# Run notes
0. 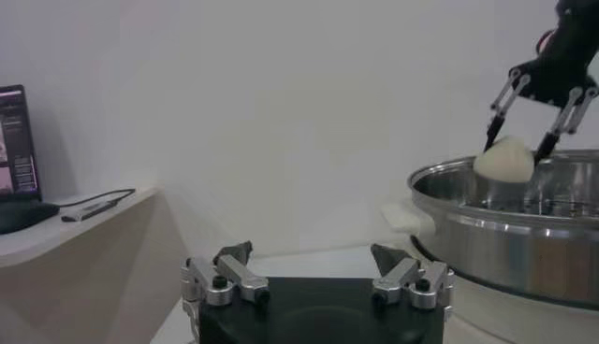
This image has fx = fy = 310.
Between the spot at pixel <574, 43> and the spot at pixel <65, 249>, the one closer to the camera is the spot at pixel <574, 43>.
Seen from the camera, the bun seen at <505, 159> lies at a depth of 37.9 cm.
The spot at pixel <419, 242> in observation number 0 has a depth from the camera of 36.6 cm.
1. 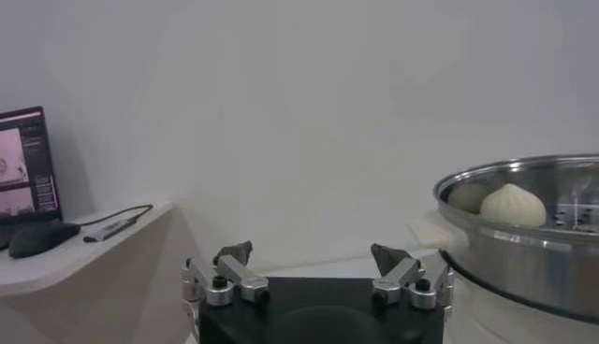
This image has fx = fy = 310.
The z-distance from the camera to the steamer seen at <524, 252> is 26.0 cm.
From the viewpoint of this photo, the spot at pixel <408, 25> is 60.4 cm away.
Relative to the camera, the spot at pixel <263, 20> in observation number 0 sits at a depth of 62.6 cm.
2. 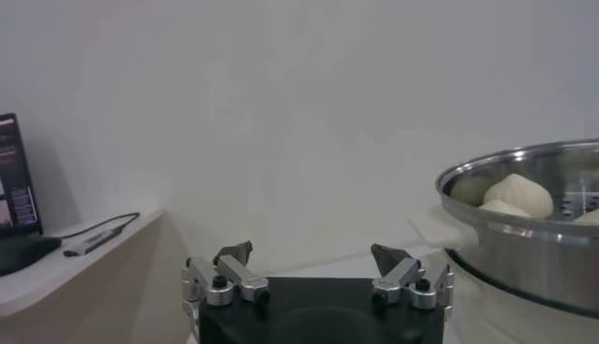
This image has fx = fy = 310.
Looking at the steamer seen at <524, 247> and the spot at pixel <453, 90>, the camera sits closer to the steamer seen at <524, 247>.
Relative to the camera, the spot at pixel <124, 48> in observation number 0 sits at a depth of 64.4 cm.
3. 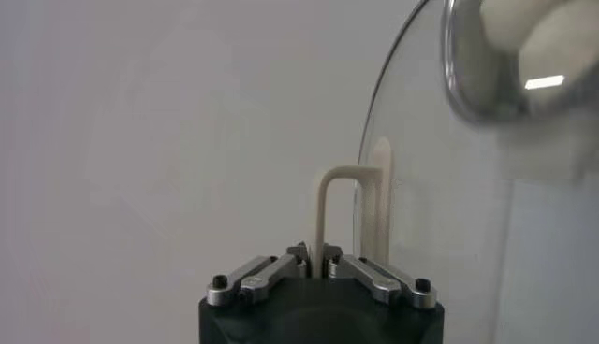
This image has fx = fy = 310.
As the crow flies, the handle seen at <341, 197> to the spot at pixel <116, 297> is 48.6 cm.
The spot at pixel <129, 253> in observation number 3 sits 59.5 cm from the camera.
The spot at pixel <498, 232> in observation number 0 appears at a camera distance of 26.7 cm.
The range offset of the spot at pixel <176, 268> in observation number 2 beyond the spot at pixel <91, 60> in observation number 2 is 9.6 cm.
